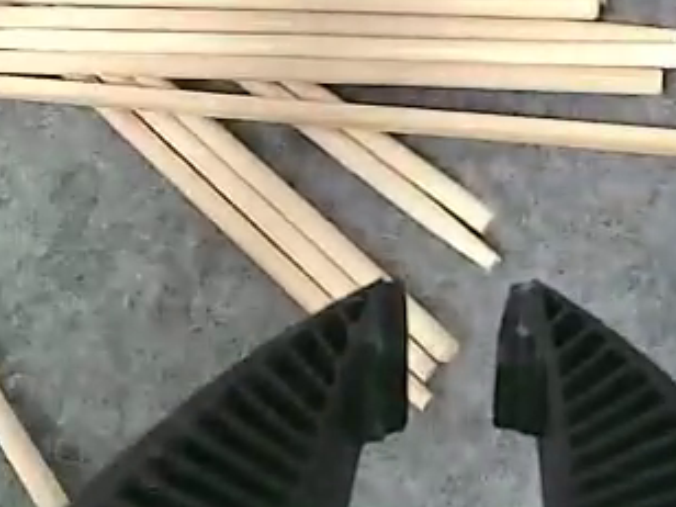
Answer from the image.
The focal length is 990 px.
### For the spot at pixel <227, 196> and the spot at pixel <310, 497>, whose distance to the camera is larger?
The spot at pixel <227, 196>.

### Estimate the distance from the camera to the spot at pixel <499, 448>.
20.0 centimetres.

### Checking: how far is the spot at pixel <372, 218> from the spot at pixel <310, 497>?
13.0 centimetres.

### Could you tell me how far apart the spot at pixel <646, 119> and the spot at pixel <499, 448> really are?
7.6 centimetres.

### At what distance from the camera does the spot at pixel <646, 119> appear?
20.5 centimetres.

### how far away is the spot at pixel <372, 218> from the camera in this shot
22.3 centimetres.

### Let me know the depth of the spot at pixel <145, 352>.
23.5 centimetres.

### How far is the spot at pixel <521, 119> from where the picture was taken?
21.2 centimetres.

